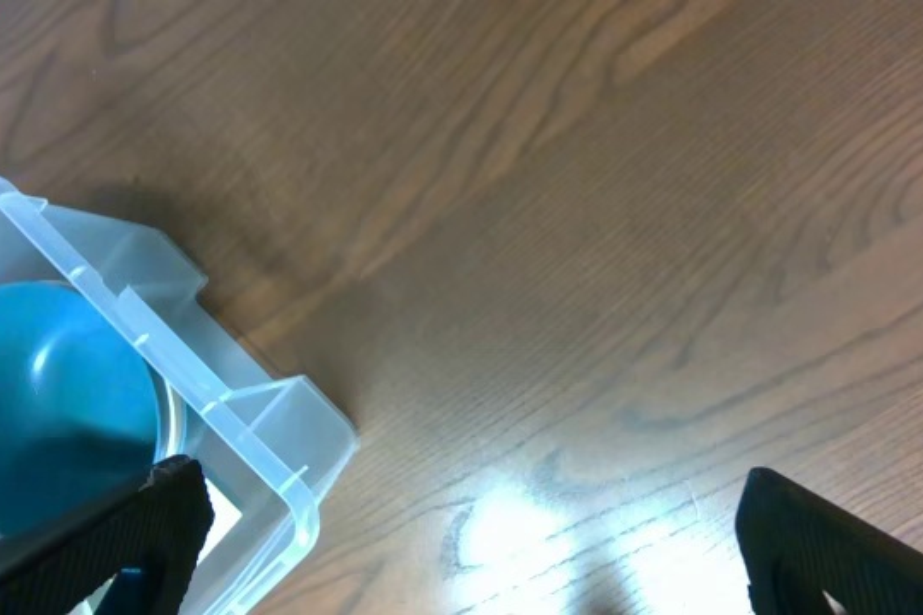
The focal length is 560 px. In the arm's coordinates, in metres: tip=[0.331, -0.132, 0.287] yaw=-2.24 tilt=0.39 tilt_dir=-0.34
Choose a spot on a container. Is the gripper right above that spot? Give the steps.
Container: at (270, 438)
Spot straight below the gripper: (525, 331)
Gap right in the picture ≈ -0.141 m
Gap up in the picture ≈ -0.054 m
Picture right, in the arm's axes = (cos(yaw), sin(yaw)) = (cos(-2.24), sin(-2.24)) = (-0.620, -0.784)
Picture up, in the arm's axes = (-sin(yaw), cos(yaw)) = (0.784, -0.620)
Move = gap right · picture right + gap up · picture up = -0.141 · (-0.620, -0.784) + (-0.054) · (0.784, -0.620) = (0.045, 0.144) m
Target = tip + move = (0.331, -0.132) + (0.045, 0.144) = (0.376, 0.012) m
Distance to move = √(0.045² + 0.144²) = 0.151 m
Lined up (within 0.02 m)? 0.151 ≥ 0.02, so no
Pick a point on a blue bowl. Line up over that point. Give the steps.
Blue bowl: at (38, 385)
Spot straight below the gripper: (525, 331)
Gap right in the picture ≈ -0.354 m
Gap up in the picture ≈ -0.042 m
Picture right, in the arm's axes = (cos(yaw), sin(yaw)) = (cos(-2.24), sin(-2.24)) = (-0.620, -0.784)
Picture up, in the arm's axes = (-sin(yaw), cos(yaw)) = (0.784, -0.620)
Move = gap right · picture right + gap up · picture up = -0.354 · (-0.620, -0.784) + (-0.042) · (0.784, -0.620) = (0.187, 0.304) m
Target = tip + move = (0.331, -0.132) + (0.187, 0.304) = (0.518, 0.172) m
Distance to move = √(0.187² + 0.304²) = 0.357 m
Lined up already (within 0.02 m)? 0.357 ≥ 0.02, so no
